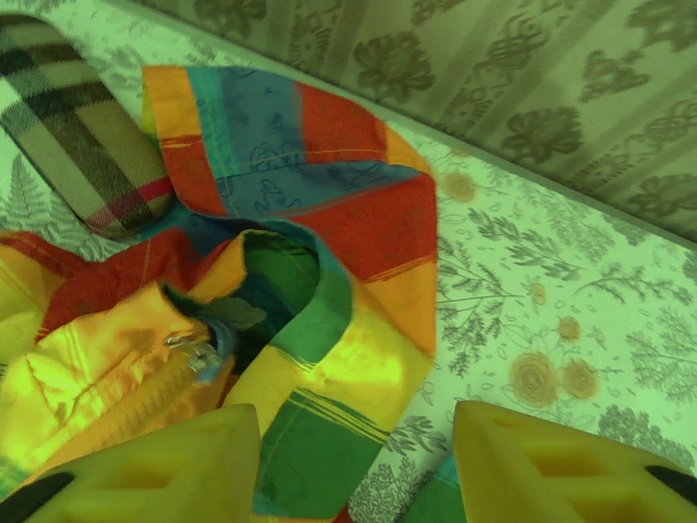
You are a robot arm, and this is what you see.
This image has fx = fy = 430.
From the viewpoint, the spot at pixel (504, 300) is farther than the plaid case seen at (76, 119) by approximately 8.4 centimeters.
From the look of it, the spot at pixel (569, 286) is 34.9 centimeters from the camera.
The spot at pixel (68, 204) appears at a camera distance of 23.3 centimeters.
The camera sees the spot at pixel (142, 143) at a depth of 25.5 centimeters.
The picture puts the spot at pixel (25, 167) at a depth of 26.2 centimeters.
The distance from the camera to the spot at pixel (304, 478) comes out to 22.0 centimeters.
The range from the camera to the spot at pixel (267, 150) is 27.0 centimeters.
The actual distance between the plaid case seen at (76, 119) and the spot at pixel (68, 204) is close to 5.1 centimeters.
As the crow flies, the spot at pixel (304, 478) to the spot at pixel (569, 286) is 25.9 centimeters.
